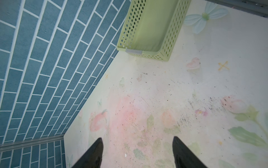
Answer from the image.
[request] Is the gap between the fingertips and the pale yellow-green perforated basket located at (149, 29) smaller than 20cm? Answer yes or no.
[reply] No
